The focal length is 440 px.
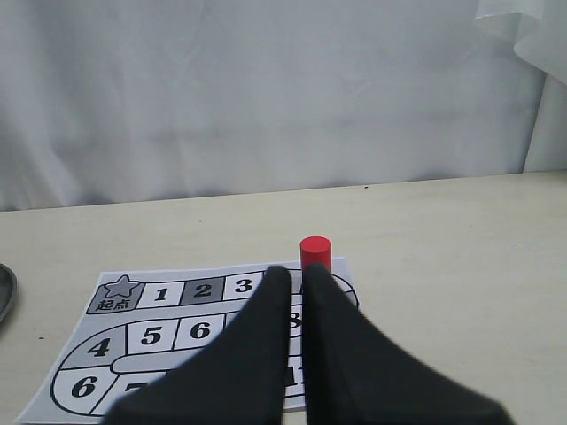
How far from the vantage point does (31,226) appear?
2.240 feet

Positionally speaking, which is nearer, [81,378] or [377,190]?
[81,378]

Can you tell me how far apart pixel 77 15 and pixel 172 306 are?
416 mm

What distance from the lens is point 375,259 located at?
536mm

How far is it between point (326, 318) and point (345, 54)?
60.5 centimetres

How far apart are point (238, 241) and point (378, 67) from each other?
12.95 inches

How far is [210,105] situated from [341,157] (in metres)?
0.226

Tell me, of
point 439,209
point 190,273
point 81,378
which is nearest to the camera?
point 81,378

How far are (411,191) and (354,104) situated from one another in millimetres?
169

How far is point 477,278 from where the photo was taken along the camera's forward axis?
491 millimetres

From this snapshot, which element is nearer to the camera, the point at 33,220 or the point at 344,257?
the point at 344,257

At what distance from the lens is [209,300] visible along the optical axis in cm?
48.4

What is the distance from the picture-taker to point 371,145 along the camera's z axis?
0.711m

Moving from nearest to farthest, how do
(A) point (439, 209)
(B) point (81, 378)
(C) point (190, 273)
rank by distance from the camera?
(B) point (81, 378) < (C) point (190, 273) < (A) point (439, 209)

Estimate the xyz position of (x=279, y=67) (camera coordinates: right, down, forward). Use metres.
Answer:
(-0.005, -0.185, 0.645)

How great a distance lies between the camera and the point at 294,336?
42.4 cm

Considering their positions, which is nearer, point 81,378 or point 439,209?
point 81,378

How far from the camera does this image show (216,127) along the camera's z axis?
68.4 cm

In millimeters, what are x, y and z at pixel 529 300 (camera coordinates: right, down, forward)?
(253, 110, 452)

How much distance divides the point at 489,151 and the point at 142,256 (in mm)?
568

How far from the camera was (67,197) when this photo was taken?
2.391 ft

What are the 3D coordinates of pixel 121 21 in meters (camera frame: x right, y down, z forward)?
(-0.221, -0.236, 0.604)

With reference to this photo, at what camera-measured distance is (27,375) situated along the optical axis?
0.401 m
